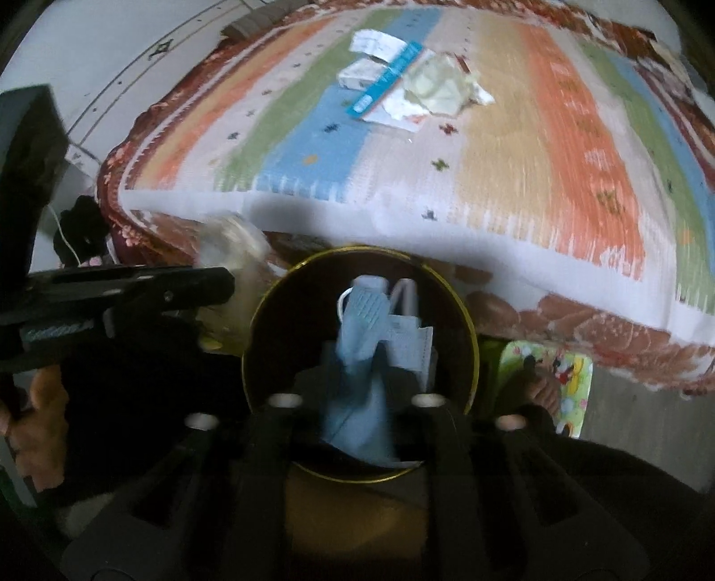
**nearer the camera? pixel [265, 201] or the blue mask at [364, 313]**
The blue mask at [364, 313].

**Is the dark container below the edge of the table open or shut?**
Open

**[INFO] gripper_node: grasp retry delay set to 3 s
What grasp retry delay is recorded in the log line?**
3 s

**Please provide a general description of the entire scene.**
A table is covered with a multicoloured striped cloth, on which a few light-coloured items and a blue item lie in a small pile. Below the table edge is a dark container with a gold rim that holds light blue face masks. Black gripper parts are visible in the foreground and at the left side.

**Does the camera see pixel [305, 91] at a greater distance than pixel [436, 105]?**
Yep.

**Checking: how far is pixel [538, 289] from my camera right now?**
Approx. 22.3 cm.

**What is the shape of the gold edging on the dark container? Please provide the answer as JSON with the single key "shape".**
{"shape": "round"}

